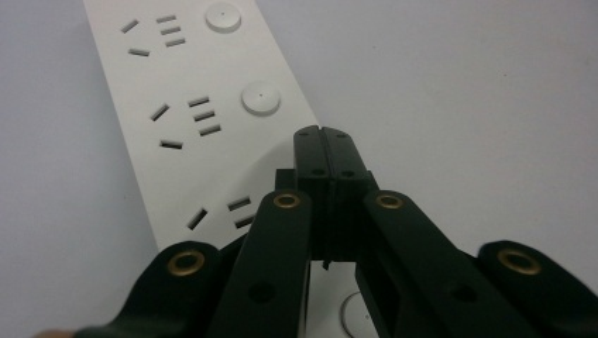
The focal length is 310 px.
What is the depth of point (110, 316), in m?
0.113
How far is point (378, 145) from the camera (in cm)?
15.4
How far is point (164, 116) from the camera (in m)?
0.111
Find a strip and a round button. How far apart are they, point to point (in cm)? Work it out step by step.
Strip: at (189, 106), depth ≈ 11.4 cm
Round button: at (261, 99), depth ≈ 11.8 cm
Difference in the image plane ≈ 2.7 cm
Depth difference = 11.8 − 11.4 = 0.4 cm
Straight-line distance = √(difference in the image plane² + depth difference²) = √(2.7² + 0.4²) = 2.7 cm
